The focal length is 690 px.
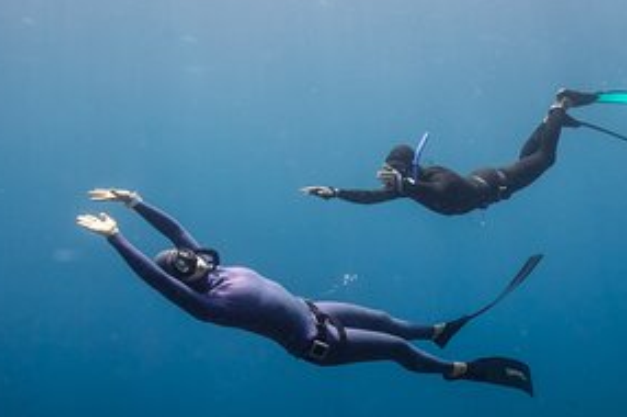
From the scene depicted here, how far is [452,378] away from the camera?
8040mm

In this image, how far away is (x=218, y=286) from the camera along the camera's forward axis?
688 centimetres

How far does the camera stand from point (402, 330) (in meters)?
8.32

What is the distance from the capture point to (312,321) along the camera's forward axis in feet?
23.7

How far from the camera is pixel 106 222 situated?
6.46m
